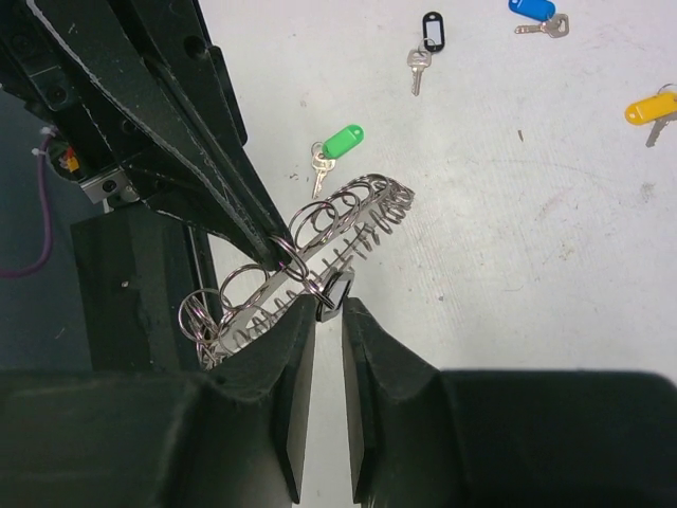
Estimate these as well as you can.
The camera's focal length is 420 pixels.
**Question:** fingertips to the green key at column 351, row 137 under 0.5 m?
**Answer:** yep

